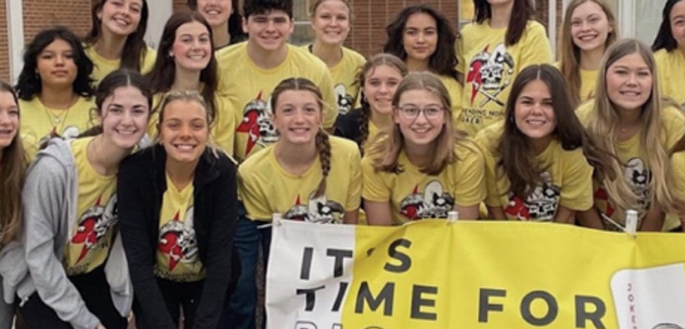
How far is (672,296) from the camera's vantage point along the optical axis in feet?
13.2

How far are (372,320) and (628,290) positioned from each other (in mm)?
936

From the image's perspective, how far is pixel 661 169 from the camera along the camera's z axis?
14.4 ft

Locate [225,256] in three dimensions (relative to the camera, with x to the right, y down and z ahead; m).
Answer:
(-0.45, 0.35, 4.35)

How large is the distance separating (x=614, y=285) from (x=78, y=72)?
2438 millimetres

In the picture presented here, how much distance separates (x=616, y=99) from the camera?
178 inches

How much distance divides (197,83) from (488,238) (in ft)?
5.79

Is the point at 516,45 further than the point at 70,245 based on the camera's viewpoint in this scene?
Yes

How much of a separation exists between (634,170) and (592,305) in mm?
805

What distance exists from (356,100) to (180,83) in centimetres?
106

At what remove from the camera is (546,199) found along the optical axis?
4.59 meters

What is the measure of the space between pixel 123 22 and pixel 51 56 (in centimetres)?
62

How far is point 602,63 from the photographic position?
15.0 feet

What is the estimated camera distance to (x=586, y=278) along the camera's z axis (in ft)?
13.3

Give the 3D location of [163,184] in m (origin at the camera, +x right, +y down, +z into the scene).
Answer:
(-0.67, 0.07, 4.27)

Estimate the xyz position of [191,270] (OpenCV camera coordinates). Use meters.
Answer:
(-0.59, 0.41, 4.42)

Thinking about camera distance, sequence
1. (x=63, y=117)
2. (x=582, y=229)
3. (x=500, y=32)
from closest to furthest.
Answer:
(x=582, y=229) → (x=63, y=117) → (x=500, y=32)

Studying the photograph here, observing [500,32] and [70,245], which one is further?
[500,32]

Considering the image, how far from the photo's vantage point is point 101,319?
4.37 metres

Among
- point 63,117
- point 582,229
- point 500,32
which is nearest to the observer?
point 582,229

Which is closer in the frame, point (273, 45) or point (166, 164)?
point (166, 164)

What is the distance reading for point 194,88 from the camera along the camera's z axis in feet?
17.3

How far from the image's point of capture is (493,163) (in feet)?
15.2
